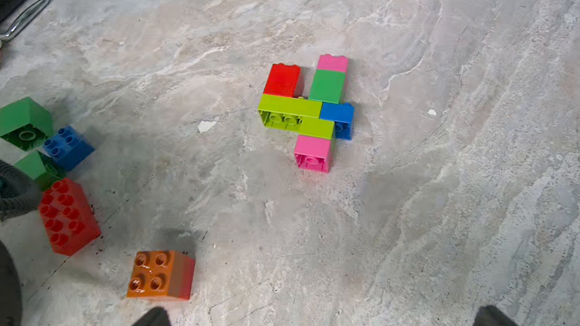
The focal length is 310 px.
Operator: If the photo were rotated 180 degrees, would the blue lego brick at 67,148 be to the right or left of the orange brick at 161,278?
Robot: right
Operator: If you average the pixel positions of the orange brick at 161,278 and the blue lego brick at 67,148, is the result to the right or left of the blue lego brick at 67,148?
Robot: right
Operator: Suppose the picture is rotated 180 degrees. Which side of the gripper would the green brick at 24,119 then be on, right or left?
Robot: right
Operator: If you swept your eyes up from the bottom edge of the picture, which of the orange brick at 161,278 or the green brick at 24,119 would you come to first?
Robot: the orange brick
